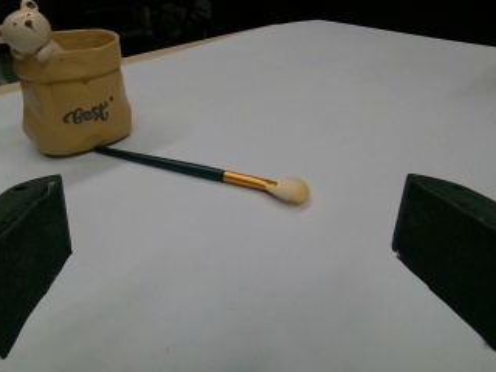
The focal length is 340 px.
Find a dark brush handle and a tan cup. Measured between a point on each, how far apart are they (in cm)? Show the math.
Dark brush handle: at (199, 171), depth: about 23.0 cm
Tan cup: at (76, 106), depth: about 23.7 cm
Gap in the image plane: about 9.8 cm
Depth gap = 23.7 - 23.0 = 0.7 cm
Distance = sqrt(gap in the image plane^2 + depth gap^2) = sqrt(9.8^2 + 0.7^2) = 9.8 cm
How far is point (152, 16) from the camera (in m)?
1.689
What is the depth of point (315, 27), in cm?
63.4
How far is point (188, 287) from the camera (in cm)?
15.6
